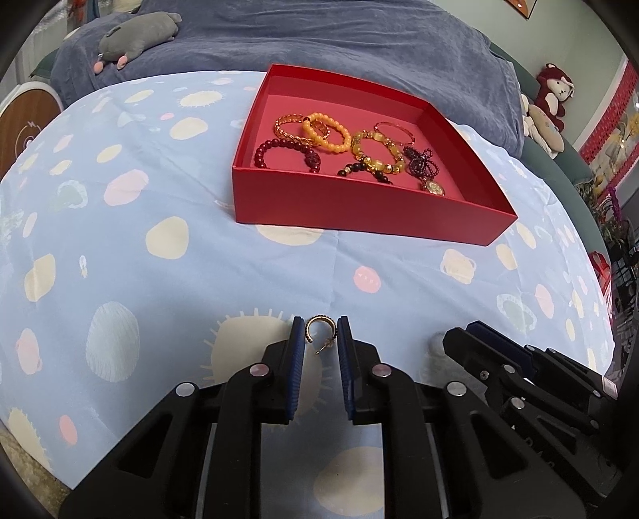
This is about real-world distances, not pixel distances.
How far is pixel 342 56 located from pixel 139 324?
39.54 inches

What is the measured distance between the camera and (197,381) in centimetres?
10.6

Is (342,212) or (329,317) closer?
(329,317)

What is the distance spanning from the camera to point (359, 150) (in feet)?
0.767

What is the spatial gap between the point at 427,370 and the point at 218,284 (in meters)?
0.140

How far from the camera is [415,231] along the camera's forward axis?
0.605 feet

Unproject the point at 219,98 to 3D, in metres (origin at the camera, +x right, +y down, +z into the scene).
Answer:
(-0.138, -0.219, 0.262)

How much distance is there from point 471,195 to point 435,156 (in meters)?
0.084

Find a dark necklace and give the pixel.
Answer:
(423, 168)

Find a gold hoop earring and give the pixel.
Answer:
(319, 327)

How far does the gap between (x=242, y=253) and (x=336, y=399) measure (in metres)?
0.104

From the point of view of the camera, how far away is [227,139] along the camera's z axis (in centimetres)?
21.3

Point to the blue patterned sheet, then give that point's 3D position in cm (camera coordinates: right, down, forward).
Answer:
(119, 248), at (-14.0, -0.8, 13.0)

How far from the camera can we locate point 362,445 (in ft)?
0.343

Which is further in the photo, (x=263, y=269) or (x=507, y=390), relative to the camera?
(x=263, y=269)

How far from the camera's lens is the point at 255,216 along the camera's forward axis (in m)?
0.158

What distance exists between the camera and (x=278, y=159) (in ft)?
0.677

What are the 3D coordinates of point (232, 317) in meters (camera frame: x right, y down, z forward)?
(-0.049, 0.032, 0.129)

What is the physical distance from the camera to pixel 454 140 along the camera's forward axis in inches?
10.03

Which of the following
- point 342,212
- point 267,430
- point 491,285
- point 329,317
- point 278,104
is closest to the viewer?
point 267,430
